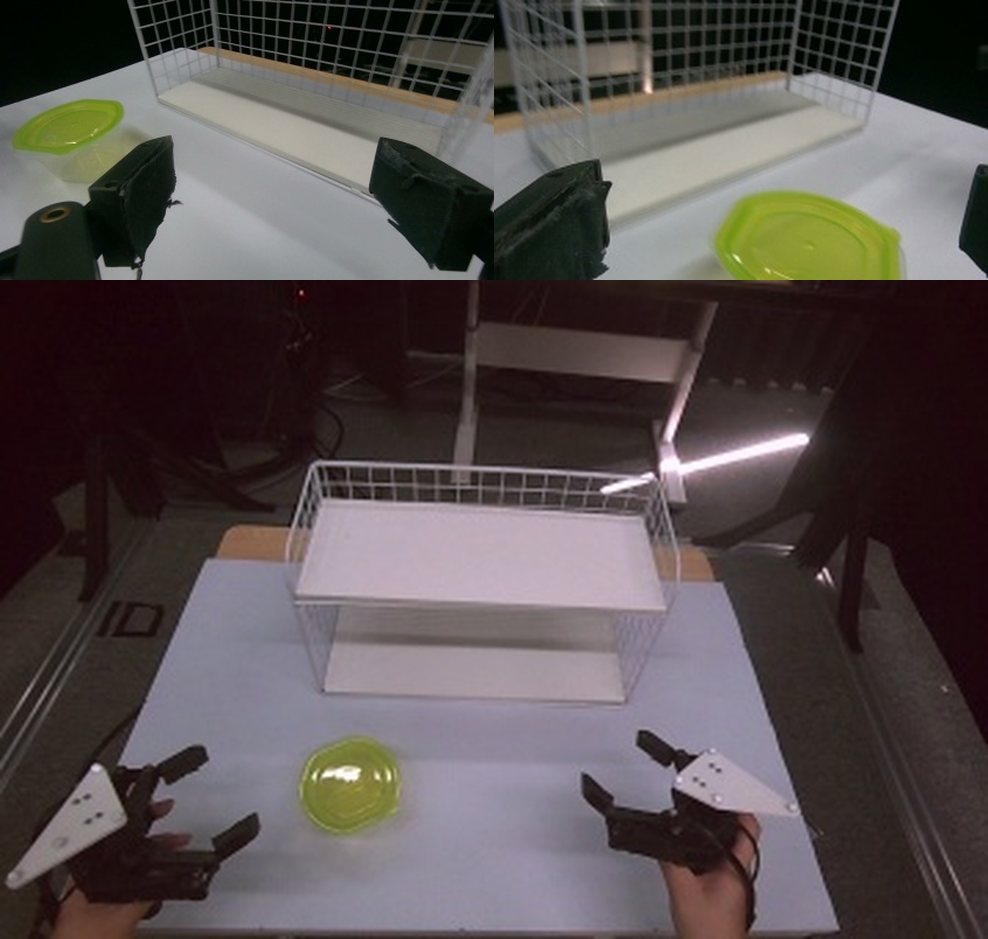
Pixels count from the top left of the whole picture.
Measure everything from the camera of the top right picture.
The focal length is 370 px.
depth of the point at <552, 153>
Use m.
around 0.366 metres
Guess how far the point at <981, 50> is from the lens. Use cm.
around 38.2 centimetres
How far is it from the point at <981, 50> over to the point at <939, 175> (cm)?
around 14.8 centimetres
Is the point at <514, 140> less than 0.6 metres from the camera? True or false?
true
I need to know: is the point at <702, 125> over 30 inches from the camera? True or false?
false
